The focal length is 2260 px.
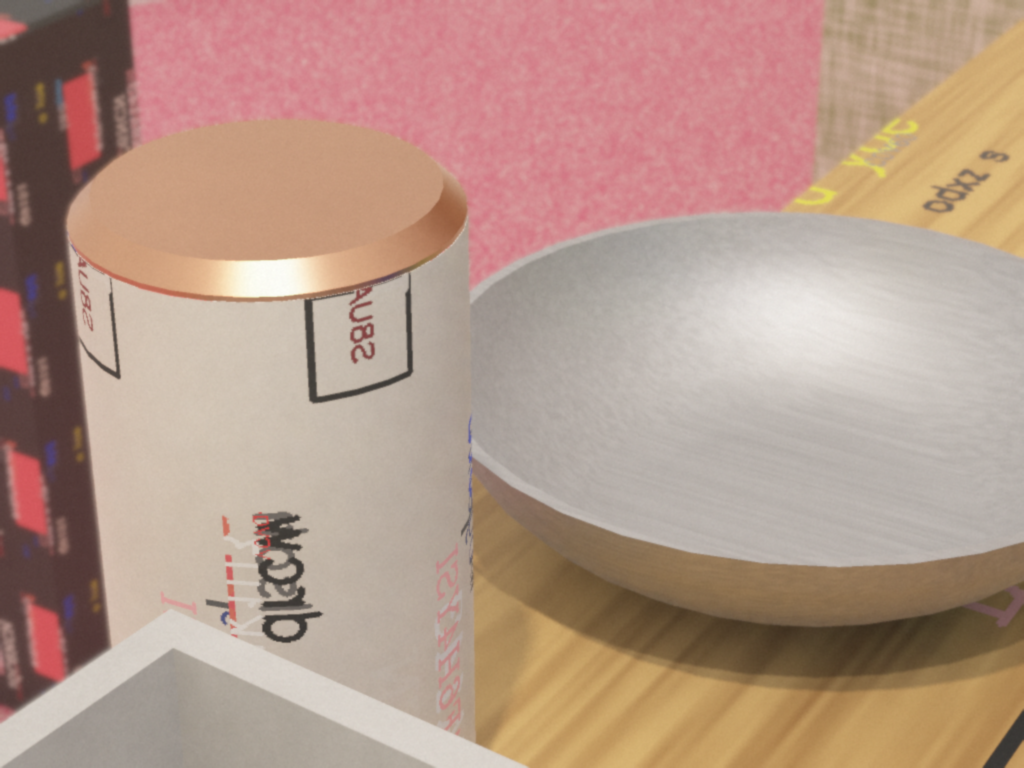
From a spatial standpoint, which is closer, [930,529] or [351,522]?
[351,522]

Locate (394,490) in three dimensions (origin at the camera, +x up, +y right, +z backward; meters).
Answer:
(-0.017, -0.019, -0.370)

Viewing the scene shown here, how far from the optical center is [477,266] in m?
2.557

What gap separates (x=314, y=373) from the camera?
353 mm

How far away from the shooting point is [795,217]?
0.557m

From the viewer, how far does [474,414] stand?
1.641 ft

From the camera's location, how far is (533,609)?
47.9 centimetres

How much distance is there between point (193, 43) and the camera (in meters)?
3.195

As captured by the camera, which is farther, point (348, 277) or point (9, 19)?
point (9, 19)

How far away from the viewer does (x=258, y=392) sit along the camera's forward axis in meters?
0.353

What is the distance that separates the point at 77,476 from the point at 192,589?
1.372m

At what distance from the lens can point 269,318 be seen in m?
0.347

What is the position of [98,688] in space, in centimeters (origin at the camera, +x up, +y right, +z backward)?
(-4.4, -6.0, -32.8)

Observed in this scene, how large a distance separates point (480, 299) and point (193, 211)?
0.164m

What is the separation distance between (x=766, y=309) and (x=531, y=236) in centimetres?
207.5

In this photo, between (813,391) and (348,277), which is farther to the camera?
(813,391)

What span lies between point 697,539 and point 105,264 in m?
0.183
